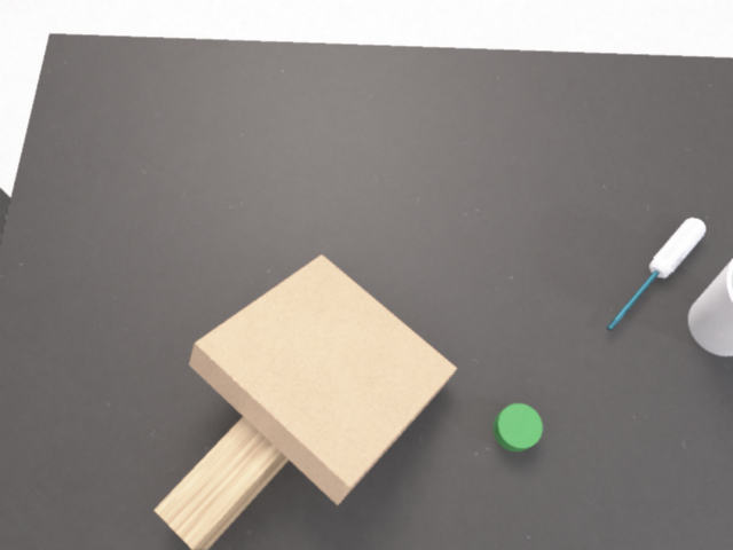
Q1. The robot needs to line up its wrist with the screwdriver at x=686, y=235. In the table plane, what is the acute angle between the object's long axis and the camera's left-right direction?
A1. ~47°

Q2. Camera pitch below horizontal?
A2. ~68°

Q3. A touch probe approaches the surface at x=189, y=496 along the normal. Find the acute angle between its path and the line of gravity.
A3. ~0°

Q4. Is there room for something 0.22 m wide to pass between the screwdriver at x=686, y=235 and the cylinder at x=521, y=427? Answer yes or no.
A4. no

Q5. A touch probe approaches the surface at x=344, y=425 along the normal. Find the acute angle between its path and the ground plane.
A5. ~64°

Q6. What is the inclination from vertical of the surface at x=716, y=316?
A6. ~8°

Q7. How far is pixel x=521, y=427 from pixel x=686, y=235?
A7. ~0.25 m

